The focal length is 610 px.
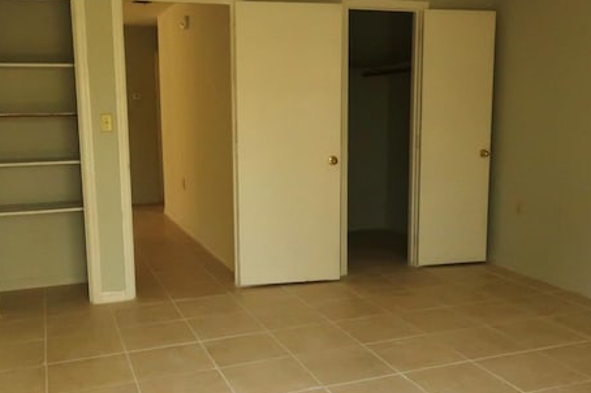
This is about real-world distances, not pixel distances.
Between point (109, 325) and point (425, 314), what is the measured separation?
194 cm

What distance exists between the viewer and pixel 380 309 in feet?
12.8

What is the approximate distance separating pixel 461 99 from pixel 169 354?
9.83 feet

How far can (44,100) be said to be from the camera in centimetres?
435

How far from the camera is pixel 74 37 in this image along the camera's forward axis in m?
3.84

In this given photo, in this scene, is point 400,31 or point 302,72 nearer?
point 302,72

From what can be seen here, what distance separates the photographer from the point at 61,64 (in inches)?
162

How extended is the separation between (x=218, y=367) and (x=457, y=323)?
150 cm

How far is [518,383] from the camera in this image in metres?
2.82

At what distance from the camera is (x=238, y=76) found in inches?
165

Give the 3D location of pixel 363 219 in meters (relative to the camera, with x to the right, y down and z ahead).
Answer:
(0.73, 0.25, 6.51)

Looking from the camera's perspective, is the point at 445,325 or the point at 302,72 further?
the point at 302,72

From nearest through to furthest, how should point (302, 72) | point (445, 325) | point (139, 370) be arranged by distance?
1. point (139, 370)
2. point (445, 325)
3. point (302, 72)

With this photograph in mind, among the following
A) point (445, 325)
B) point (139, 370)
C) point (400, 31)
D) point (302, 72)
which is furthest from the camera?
point (400, 31)

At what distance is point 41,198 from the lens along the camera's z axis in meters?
4.45

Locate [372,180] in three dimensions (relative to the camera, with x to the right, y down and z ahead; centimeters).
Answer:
(83, -17, 651)

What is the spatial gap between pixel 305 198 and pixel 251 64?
1.02 meters

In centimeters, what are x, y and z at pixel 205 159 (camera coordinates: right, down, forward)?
(-82, -33, 549)

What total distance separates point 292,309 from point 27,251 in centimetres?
204

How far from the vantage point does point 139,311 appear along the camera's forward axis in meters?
3.89

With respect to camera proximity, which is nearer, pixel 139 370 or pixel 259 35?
pixel 139 370

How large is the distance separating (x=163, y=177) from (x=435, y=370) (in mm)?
5909

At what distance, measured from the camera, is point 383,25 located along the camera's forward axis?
21.0 ft
